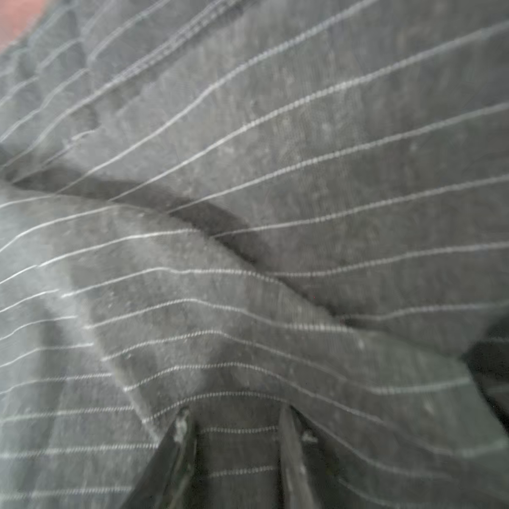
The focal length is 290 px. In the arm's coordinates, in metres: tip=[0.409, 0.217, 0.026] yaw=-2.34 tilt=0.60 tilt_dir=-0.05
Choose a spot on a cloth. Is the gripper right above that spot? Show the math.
Cloth: at (225, 207)
Where the gripper would land: (230, 420)
Error right in the picture ≈ -0.002 m
Error up in the picture ≈ 0.066 m
Picture right, in the arm's axes = (cos(yaw), sin(yaw)) = (cos(-2.34), sin(-2.34)) = (-0.696, -0.718)
Picture up, in the arm's axes = (-sin(yaw), cos(yaw)) = (0.718, -0.696)
Move = error right · picture right + error up · picture up = -0.002 · (-0.696, -0.718) + 0.066 · (0.718, -0.696) = (0.049, -0.044) m
Goal = tip + move = (0.409, 0.217) + (0.049, -0.044) = (0.458, 0.173) m
Length of the move = √(0.049² + (-0.044)²) = 0.066 m
Lined up (within 0.02 m)? 0.066 ≥ 0.02, so no
